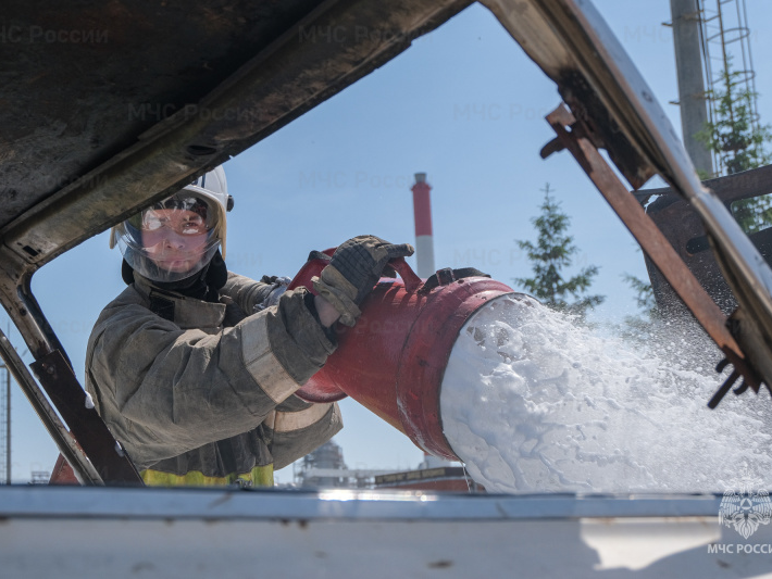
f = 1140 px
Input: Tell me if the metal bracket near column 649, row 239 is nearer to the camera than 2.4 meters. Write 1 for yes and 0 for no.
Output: 1
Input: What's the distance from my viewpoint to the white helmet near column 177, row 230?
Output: The camera is 2.76 meters from the white helmet near column 177, row 230.
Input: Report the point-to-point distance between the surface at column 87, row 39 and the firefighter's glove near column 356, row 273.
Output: Straight line: 0.88 meters.
